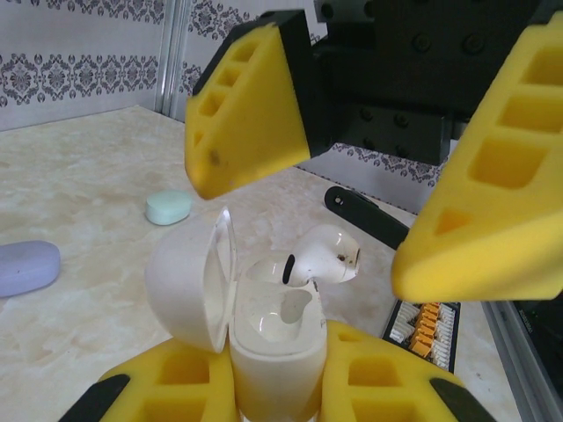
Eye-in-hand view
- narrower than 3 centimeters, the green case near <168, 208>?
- No
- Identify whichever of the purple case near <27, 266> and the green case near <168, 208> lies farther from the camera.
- Probably the green case.
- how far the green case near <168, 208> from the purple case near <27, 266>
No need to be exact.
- About 16 centimeters.
